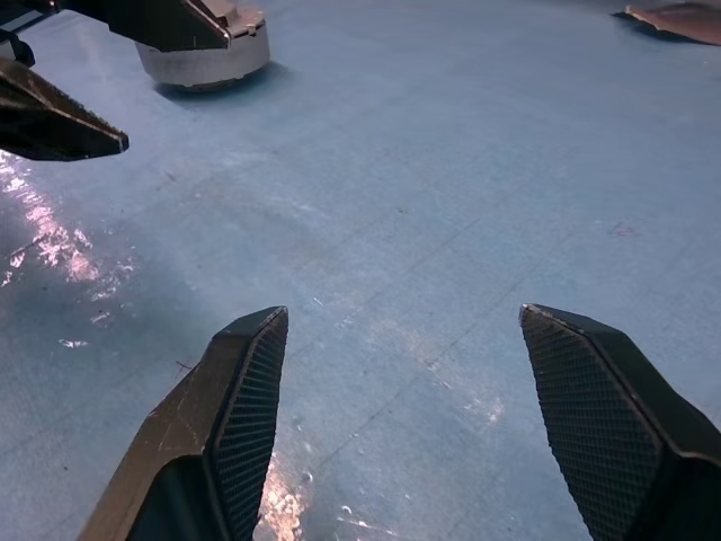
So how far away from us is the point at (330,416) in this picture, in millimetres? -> 166 mm
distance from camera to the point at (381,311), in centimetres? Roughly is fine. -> 20 cm
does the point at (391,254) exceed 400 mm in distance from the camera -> no
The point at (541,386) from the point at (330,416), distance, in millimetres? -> 90 mm
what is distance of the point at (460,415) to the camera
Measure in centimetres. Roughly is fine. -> 16 cm
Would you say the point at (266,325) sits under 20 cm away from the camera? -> yes
